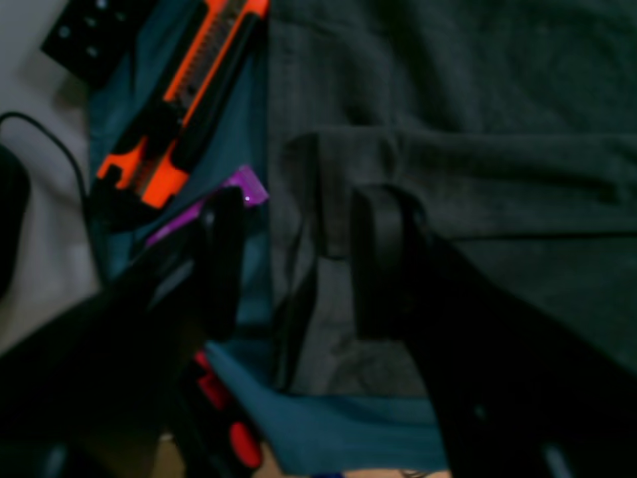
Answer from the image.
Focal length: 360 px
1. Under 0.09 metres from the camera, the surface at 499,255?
No
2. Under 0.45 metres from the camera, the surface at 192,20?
Yes
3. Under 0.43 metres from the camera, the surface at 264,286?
Yes
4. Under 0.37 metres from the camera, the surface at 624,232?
Yes
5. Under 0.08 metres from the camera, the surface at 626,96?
No
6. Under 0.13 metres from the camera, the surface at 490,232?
No
